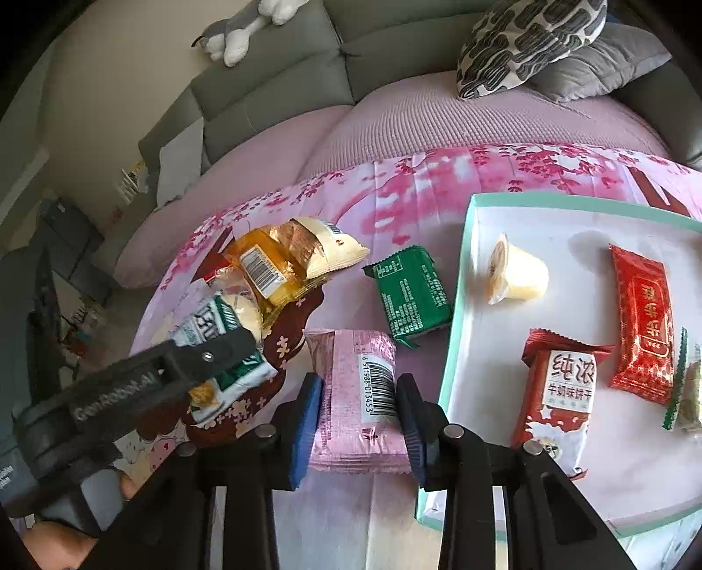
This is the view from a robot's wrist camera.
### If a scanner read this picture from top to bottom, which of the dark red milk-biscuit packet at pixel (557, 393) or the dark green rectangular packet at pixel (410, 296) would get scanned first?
The dark green rectangular packet.

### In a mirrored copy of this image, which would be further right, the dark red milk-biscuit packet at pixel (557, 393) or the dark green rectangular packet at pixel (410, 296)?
The dark green rectangular packet.

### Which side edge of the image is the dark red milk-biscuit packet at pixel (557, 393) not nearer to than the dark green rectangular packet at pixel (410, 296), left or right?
Left.

